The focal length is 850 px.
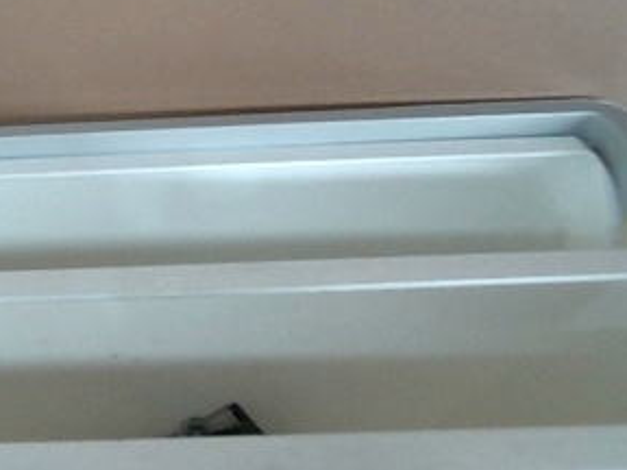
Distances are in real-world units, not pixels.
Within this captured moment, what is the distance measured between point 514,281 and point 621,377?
1.93 inches

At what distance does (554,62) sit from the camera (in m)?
0.28

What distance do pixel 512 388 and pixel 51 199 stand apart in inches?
5.90

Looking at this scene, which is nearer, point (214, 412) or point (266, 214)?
point (214, 412)

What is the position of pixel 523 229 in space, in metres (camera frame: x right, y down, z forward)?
(0.067, -0.002, 0.288)

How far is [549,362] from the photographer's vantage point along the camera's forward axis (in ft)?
0.77

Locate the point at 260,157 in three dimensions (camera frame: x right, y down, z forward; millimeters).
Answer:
(-18, -25, 270)

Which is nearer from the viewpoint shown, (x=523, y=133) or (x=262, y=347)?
(x=262, y=347)

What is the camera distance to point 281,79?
279 millimetres

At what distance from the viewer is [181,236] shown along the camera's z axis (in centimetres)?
27.7

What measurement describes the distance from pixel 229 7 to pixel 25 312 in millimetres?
116

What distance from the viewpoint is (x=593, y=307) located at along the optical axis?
224 millimetres

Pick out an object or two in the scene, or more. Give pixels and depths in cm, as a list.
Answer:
- drawer [212,468]: 15.4 cm

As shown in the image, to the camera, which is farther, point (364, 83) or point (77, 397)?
point (364, 83)

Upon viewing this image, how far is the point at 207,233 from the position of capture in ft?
0.91

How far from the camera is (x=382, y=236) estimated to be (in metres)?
0.28

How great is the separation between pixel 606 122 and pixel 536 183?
1.14 inches

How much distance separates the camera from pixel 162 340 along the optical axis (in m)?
0.22
